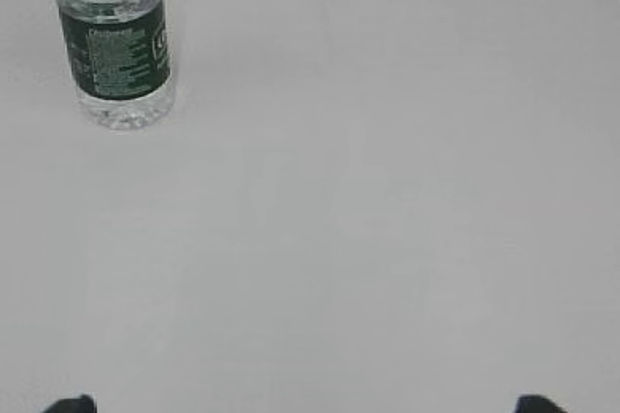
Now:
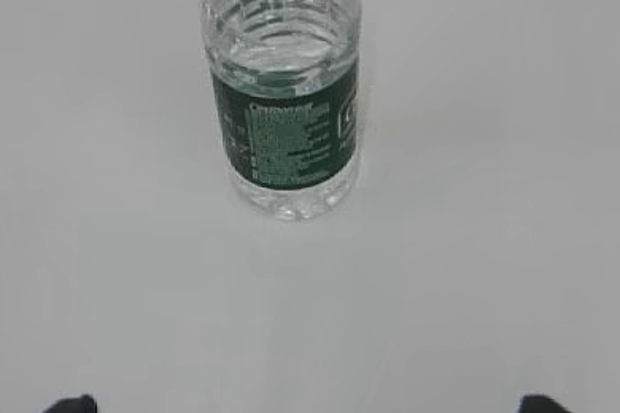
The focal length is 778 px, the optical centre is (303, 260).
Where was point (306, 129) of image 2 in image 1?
[130, 49]
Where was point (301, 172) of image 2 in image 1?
[130, 84]
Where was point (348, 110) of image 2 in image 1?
[160, 38]
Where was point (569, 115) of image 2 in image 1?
[322, 55]
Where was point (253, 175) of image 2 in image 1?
[95, 89]
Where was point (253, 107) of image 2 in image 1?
[91, 32]
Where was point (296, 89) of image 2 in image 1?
[120, 17]
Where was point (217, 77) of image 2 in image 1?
[63, 12]
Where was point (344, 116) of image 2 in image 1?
[157, 42]
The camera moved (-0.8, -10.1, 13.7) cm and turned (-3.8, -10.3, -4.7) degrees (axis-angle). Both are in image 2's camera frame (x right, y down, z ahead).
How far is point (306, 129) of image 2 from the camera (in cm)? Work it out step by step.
In image 1: (130, 49)
Lens distortion: small
With the camera's turn undone = (130, 49) rotated by (3.8, 10.3, 4.7) degrees = (290, -10)
Parallax in y = -10 - 129 = -139 px
Pixels from centre = -10 - 260 = -270 px
Depth = (focal length × move down - pixels from centre × move ahead) / parallax = (778 × (-10.1) - (-270) × 13.7) / (-139) = (-7857.8 - (-3699)) / (-139) = -4158.8 / (-139) = 29.9 cm
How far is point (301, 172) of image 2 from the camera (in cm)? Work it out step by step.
In image 1: (130, 84)
Lens distortion: small
With the camera's turn undone = (130, 84) rotated by (3.8, 10.3, 4.7) degrees = (288, 25)
Parallax in y = 25 - 172 = -147 px
Pixels from centre = 25 - 260 = -235 px
Depth = (focal length × move down - pixels from centre × move ahead) / parallax = (778 × (-10.1) - (-235) × 13.7) / (-147) = (-7857.8 - (-3219.5)) / (-147) = -4638.3 / (-147) = 31.6 cm
